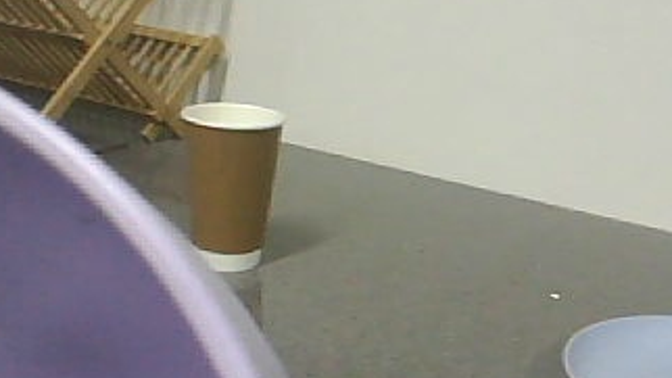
Someone directly in front of the camera, looking back at it, wants to face the cup. Should they turn left or right? Answer: right
If arms enter from the left and right edges of the photo and the nearer arm always does the grasp, should the left arm take the cup? Answer: yes
